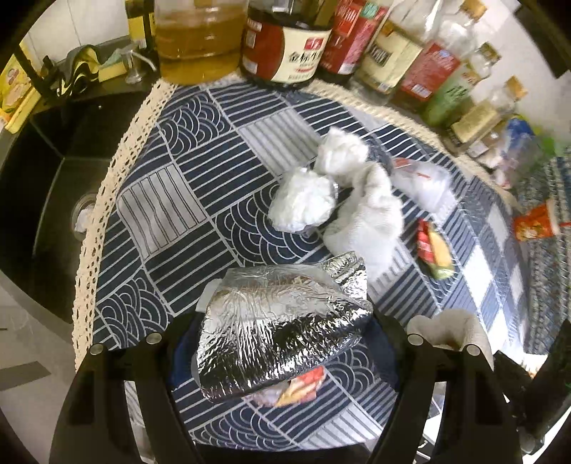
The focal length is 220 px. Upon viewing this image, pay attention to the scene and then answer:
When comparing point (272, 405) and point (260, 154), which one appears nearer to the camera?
point (272, 405)

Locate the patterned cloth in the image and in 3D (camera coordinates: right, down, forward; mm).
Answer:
[200,150], at (-86, -88, 197)

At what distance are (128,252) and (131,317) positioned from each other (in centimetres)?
5.9

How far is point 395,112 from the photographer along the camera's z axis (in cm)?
27.3

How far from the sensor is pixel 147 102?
0.20 metres

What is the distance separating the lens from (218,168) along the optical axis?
7.74 inches

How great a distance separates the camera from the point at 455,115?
0.24 m

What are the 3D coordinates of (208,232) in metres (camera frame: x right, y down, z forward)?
(-0.068, -0.005, 0.182)

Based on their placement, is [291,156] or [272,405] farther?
[291,156]

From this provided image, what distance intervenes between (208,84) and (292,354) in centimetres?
29.6

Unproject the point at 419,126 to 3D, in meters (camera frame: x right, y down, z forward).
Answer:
(0.217, -0.184, 0.279)

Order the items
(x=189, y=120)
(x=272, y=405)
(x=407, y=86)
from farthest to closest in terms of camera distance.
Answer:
(x=407, y=86) → (x=189, y=120) → (x=272, y=405)

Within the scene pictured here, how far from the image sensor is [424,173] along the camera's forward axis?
198 millimetres

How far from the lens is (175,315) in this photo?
160 millimetres

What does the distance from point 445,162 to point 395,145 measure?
0.368 ft

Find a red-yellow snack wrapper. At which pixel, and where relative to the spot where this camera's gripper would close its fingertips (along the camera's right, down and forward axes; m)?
(435,253), offset (0.164, -0.018, 0.071)

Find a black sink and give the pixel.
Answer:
(46, 186)

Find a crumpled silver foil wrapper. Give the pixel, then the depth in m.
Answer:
(278, 321), 0.089 m

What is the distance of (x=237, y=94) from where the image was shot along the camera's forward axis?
22.1 cm

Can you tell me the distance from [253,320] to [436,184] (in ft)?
0.72

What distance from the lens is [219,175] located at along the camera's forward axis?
0.641 feet
